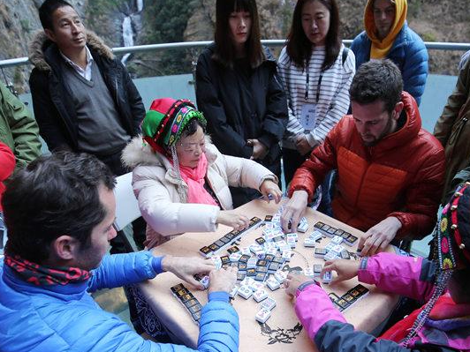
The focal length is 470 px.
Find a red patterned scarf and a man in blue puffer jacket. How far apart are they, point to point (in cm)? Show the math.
Red patterned scarf: pixel (45, 273), depth ≈ 96.2 cm
Man in blue puffer jacket: pixel (87, 341), depth ≈ 94.7 cm
Difference across the image ≈ 16.6 cm
Depth difference = 96.2 - 94.7 = 1.5 cm
Straight-line distance = √(difference across the image² + depth difference²) = √(16.6² + 1.5²) = 16.7 cm
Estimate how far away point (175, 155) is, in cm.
156.5
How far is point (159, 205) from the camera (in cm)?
151.3
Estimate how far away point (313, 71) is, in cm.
224.4
